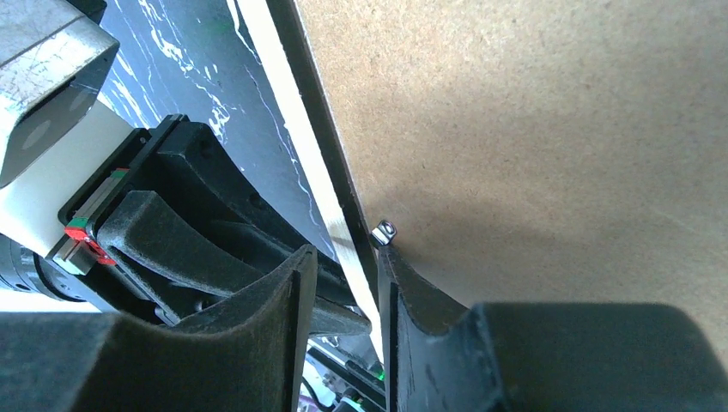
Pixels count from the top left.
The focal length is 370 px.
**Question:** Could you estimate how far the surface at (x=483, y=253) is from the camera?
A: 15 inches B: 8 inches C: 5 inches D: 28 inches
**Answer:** C

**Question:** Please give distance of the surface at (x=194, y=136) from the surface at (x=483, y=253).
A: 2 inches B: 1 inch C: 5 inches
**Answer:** C

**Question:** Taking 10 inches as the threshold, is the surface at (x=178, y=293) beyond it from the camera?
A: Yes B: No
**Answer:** B

